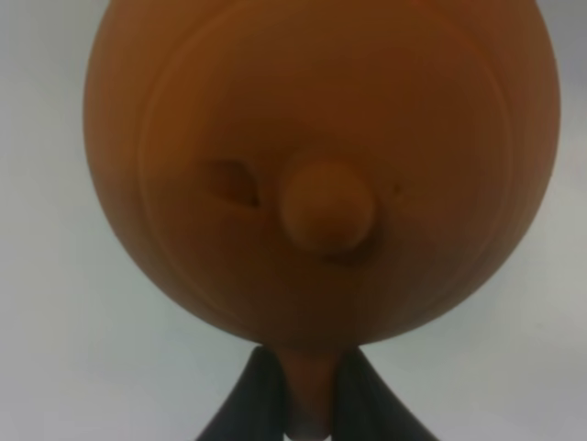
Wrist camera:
Input: Distance from camera: which is greater, pixel <448, 392> or pixel <49, 104>?
Output: It would be pixel <448, 392>.
Input: In this photo, does pixel <50, 234> lie less than 10 cm from the point the shot was taken from?
Output: no
Input: How far into the scene is pixel <510, 345>, counting from the camera? No need to be exact.
Output: Depth: 22 cm.
